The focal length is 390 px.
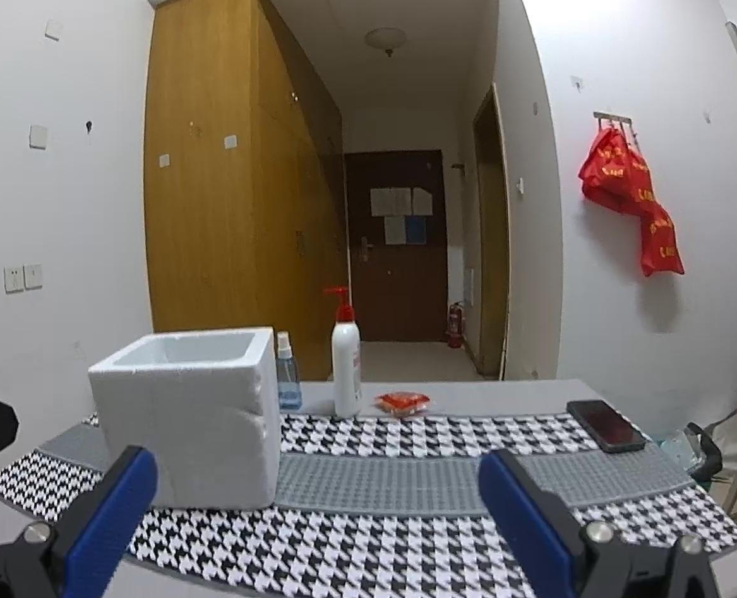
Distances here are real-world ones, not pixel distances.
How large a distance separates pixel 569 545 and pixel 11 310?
1.445 m

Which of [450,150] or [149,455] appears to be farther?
[450,150]

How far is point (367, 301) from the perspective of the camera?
417.1 centimetres

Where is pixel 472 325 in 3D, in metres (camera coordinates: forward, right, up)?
(3.459, 0.951, -0.225)

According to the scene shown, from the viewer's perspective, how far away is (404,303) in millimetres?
4132

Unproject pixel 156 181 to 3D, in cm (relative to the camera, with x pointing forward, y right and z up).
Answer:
(161.7, -100.3, 60.1)

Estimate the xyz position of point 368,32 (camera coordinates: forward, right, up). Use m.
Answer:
(2.267, 0.069, 1.891)

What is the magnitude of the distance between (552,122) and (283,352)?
1401 millimetres

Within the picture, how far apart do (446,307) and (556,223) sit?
2.688 metres

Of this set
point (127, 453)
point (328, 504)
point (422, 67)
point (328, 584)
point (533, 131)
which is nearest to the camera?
point (127, 453)

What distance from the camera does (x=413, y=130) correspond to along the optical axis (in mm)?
3890

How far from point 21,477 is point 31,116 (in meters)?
1.314

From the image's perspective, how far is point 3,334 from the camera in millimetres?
825

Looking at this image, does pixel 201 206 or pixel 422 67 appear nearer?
pixel 201 206

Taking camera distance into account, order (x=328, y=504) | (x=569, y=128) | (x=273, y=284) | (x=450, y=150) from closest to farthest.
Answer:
(x=328, y=504), (x=569, y=128), (x=273, y=284), (x=450, y=150)

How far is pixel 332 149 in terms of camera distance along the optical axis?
3.430 metres

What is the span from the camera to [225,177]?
1.583 m

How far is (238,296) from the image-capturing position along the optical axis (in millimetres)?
1648

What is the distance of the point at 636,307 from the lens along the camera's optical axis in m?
1.356

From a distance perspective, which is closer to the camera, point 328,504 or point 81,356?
point 328,504

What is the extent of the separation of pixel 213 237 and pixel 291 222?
620 millimetres

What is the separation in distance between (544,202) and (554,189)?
13.5 centimetres

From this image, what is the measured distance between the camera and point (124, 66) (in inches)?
53.63
